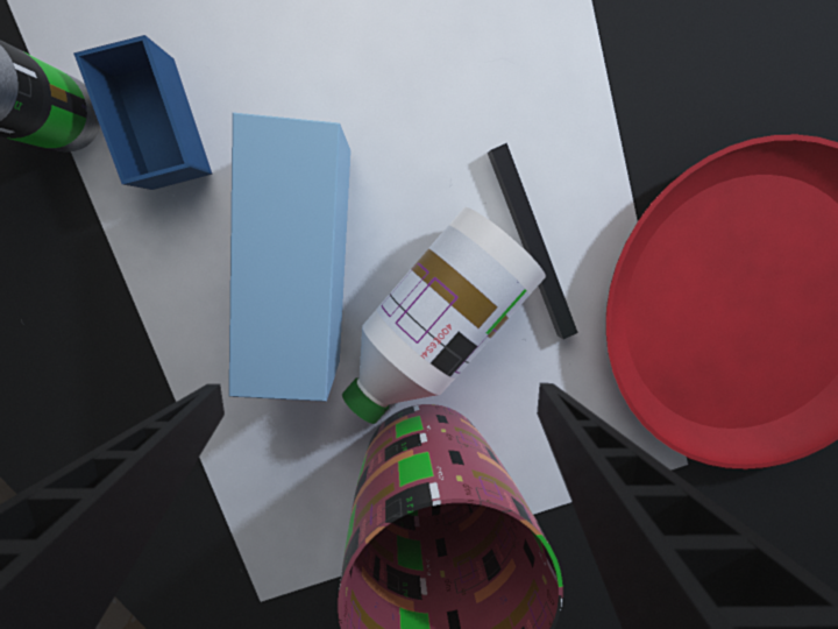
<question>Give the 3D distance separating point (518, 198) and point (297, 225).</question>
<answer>15.4 centimetres.</answer>
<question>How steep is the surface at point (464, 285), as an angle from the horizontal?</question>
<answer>13 degrees.</answer>
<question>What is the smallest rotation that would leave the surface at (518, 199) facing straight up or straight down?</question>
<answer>1 degree.</answer>
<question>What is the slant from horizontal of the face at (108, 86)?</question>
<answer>90 degrees.</answer>
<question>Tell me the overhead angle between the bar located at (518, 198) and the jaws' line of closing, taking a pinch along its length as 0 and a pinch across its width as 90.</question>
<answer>67 degrees.</answer>
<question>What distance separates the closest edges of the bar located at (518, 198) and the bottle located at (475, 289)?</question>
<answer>0.8 centimetres.</answer>
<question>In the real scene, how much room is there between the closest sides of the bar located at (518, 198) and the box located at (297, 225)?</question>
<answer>9.2 centimetres.</answer>
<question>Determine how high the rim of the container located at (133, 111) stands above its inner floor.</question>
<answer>3.5 centimetres.</answer>
